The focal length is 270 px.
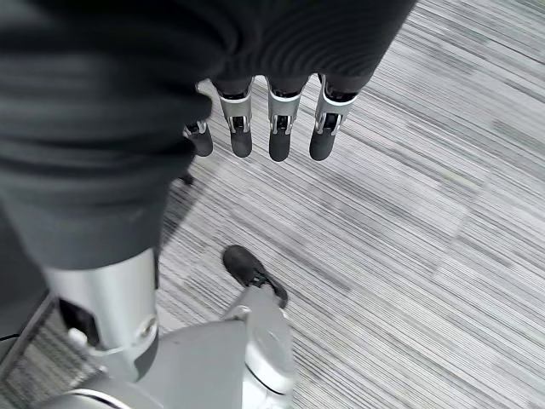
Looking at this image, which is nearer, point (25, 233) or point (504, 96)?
point (25, 233)

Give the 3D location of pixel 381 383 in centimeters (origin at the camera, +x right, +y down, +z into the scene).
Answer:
(24.7, 33.8, 55.1)

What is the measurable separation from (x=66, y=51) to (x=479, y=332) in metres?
0.75

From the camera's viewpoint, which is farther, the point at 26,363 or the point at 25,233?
the point at 26,363

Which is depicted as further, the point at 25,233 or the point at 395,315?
the point at 395,315

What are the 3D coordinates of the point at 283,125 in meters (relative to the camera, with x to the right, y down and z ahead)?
(0.015, -0.059, 0.174)

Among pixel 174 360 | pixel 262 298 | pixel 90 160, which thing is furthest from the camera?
pixel 262 298

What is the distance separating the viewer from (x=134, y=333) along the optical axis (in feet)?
0.26

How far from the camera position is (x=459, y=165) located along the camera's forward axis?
62.5 centimetres

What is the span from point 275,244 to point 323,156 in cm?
44.2

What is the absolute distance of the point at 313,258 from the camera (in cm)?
60.3

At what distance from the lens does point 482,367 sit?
0.54m

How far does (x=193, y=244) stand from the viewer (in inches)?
24.25

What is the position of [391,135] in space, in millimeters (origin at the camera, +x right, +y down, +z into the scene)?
(312, -195, 646)

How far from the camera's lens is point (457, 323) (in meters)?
0.56

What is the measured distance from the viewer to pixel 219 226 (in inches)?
24.47

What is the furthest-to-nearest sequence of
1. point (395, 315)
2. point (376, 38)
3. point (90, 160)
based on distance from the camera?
point (395, 315) > point (376, 38) > point (90, 160)

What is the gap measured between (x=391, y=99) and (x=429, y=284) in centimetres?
44.0

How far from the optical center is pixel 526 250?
1.904 feet

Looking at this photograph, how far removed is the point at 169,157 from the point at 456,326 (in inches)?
27.48

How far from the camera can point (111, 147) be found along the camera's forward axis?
55mm

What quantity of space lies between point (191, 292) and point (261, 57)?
58.0 centimetres

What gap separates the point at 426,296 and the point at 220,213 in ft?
1.58
